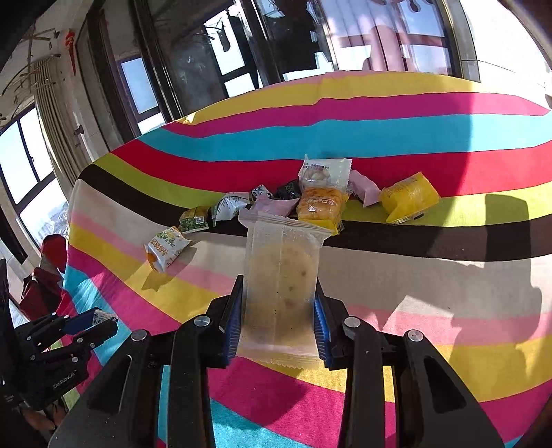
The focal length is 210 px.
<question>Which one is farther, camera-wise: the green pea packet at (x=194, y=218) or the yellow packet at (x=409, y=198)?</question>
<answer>The green pea packet.</answer>
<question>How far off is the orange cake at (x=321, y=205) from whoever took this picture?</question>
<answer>8.2 inches.</answer>
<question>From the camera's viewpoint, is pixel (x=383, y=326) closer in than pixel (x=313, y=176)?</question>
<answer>Yes.</answer>
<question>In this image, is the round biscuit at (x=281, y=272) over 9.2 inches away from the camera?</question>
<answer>No.</answer>
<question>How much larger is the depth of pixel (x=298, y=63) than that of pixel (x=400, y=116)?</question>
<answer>37.4 inches.</answer>
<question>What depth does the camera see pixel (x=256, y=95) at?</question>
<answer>13.9 inches.</answer>
